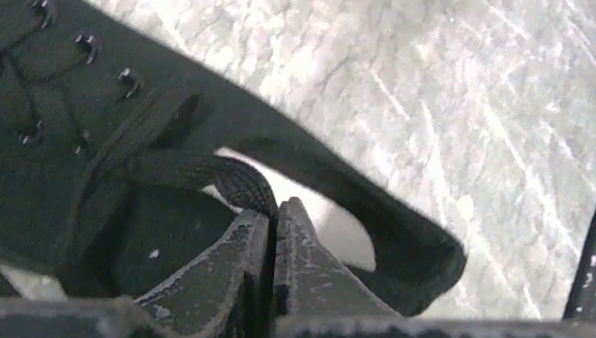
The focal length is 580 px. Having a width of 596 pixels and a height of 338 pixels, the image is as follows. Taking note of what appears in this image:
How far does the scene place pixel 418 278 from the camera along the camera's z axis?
0.174 meters

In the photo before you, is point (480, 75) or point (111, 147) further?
point (480, 75)

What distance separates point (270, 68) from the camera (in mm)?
248

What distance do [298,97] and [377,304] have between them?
0.175 meters

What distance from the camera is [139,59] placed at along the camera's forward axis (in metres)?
0.168

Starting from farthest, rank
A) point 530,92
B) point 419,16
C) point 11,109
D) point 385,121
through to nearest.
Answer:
point 530,92
point 419,16
point 385,121
point 11,109

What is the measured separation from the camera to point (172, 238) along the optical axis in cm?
16.7

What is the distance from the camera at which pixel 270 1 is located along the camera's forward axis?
256 millimetres

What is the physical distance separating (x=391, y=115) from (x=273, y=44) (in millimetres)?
65

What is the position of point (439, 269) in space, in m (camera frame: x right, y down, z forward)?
(0.043, 0.030, 0.174)

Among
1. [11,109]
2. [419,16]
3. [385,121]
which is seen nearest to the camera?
[11,109]

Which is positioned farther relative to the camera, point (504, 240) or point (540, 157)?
point (540, 157)

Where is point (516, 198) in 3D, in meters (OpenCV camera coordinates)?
(0.110, 0.015, 0.289)

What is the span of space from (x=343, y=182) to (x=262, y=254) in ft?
0.261

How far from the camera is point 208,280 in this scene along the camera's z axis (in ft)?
0.302

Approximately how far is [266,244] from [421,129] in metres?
0.179

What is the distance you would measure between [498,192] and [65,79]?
20.9cm

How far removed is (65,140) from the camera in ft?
0.539

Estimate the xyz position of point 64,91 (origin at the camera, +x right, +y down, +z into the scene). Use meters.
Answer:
(-0.067, -0.022, 0.163)

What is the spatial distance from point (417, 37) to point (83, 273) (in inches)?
7.80

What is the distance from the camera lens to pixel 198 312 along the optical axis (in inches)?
3.09

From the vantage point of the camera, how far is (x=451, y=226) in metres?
0.268

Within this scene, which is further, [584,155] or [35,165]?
[584,155]
